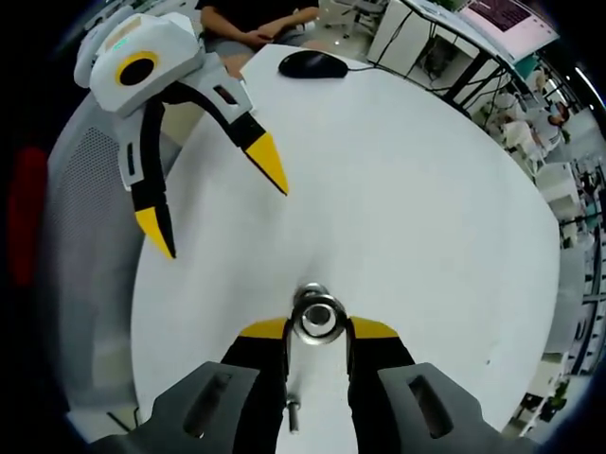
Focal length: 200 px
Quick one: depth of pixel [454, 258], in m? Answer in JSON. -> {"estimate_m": 0.222}
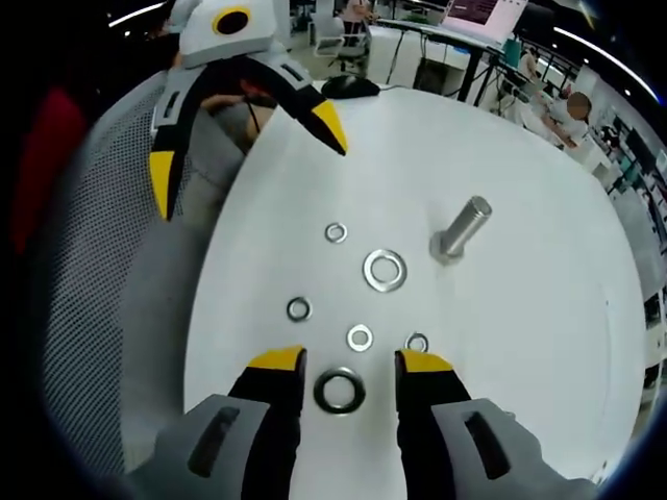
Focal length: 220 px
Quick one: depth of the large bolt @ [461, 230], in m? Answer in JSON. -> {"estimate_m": 0.145}
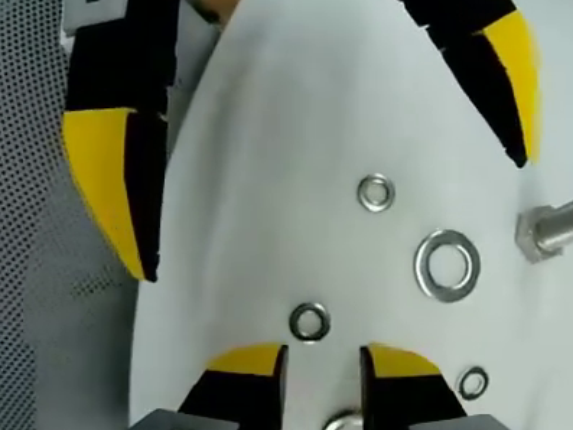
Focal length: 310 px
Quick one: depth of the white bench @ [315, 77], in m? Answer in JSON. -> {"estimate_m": 0.174}
